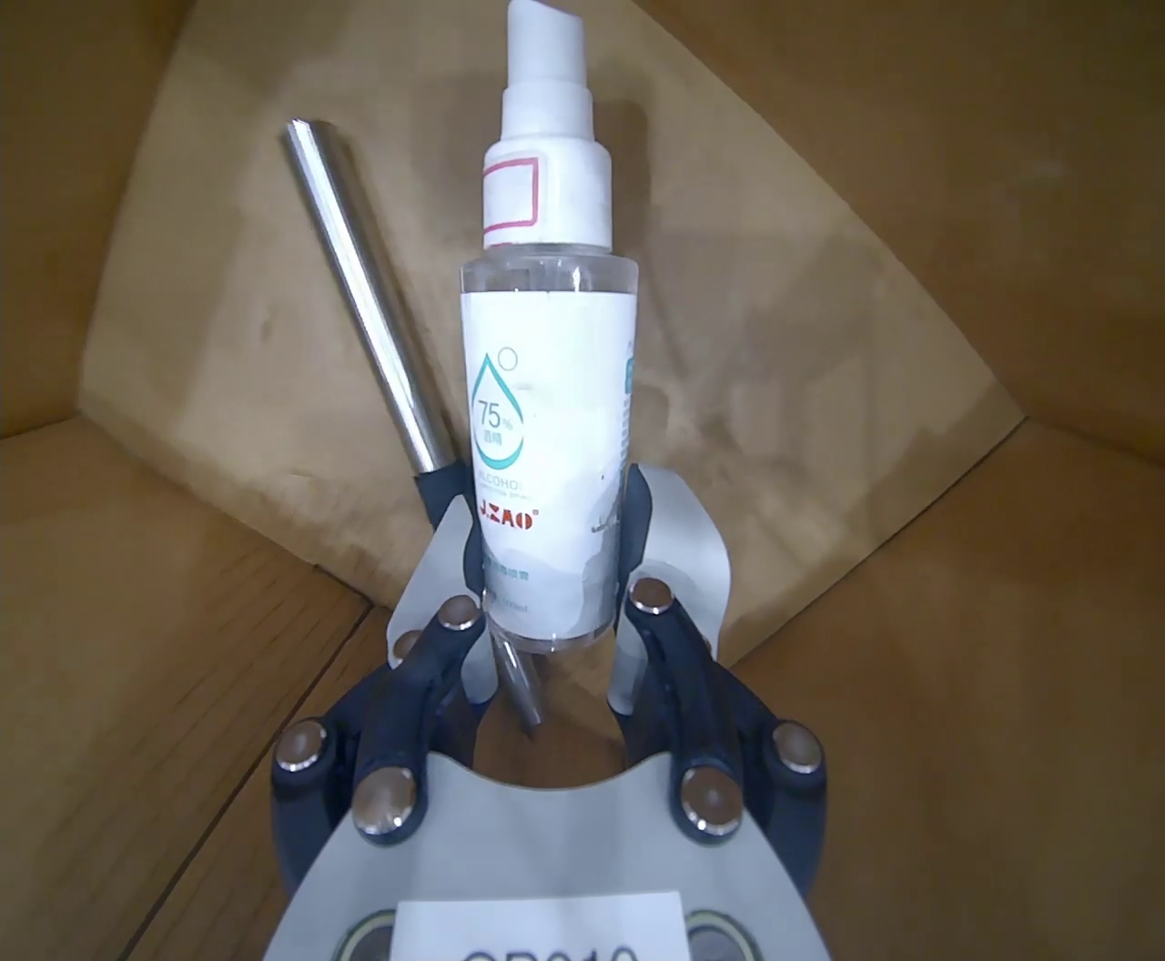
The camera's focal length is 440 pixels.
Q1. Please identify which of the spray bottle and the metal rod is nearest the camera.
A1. The spray bottle

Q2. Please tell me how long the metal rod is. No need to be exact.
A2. Approximately 11 cm

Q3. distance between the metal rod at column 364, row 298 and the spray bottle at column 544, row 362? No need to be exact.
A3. Approximately 8 cm

